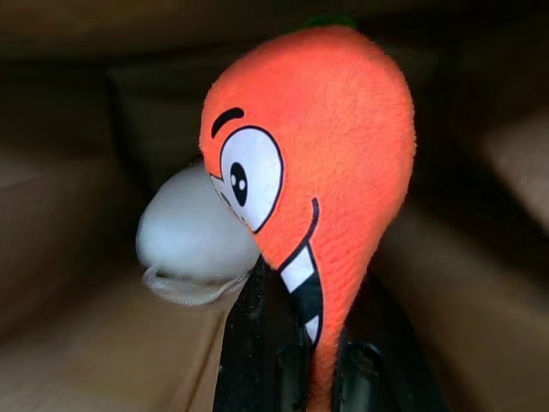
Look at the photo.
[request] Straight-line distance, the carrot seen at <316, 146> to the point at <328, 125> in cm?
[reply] 0.4
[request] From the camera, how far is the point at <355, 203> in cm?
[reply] 6.1
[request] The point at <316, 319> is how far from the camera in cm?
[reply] 6.5
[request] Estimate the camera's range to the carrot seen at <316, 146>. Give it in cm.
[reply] 6.3
